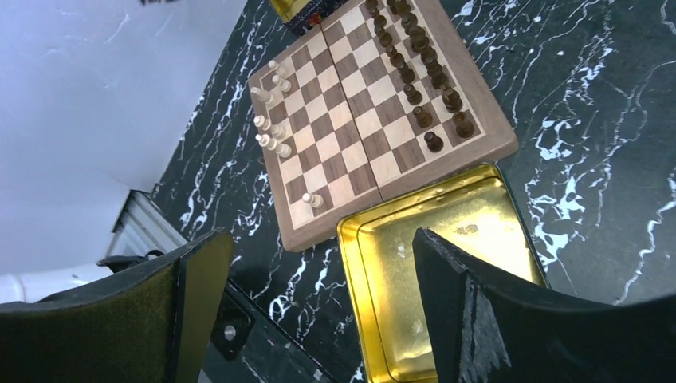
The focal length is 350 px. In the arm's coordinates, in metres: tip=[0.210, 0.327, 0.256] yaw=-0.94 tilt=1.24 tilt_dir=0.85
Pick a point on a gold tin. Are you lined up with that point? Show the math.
Gold tin: at (463, 207)
Where the gripper would land, going straight down: (457, 273)
Error right in the picture ≈ 0.014 m
Error up in the picture ≈ 0.064 m
Picture right, in the arm's axes = (cos(yaw), sin(yaw)) = (cos(-0.94), sin(-0.94)) = (0.590, -0.808)
Picture up, in the arm's axes = (-sin(yaw), cos(yaw)) = (0.808, 0.590)
Move = error right · picture right + error up · picture up = 0.014 · (0.590, -0.808) + 0.064 · (0.808, 0.590) = (0.060, 0.026) m
Goal = tip + move = (0.210, 0.327) + (0.060, 0.026) = (0.270, 0.353) m
Length of the move = √(0.060² + 0.026²) = 0.065 m
Lined up (within 0.02 m)? 0.065 ≥ 0.02, so no
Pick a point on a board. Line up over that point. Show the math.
Board: at (359, 161)
Where the gripper would land, going straight down: (457, 273)
Error right in the picture ≈ -0.090 m
Error up in the picture ≈ 0.129 m
Picture right, in the arm's axes = (cos(yaw), sin(yaw)) = (cos(-0.94), sin(-0.94)) = (0.590, -0.808)
Picture up, in the arm's axes = (-sin(yaw), cos(yaw)) = (0.808, 0.590)
Move = error right · picture right + error up · picture up = -0.090 · (0.590, -0.808) + 0.129 · (0.808, 0.590) = (0.051, 0.149) m
Goal = tip + move = (0.210, 0.327) + (0.051, 0.149) = (0.261, 0.476) m
Length of the move = √(0.051² + 0.149²) = 0.157 m
Lined up before the move (within 0.02 m)? 0.157 ≥ 0.02, so no
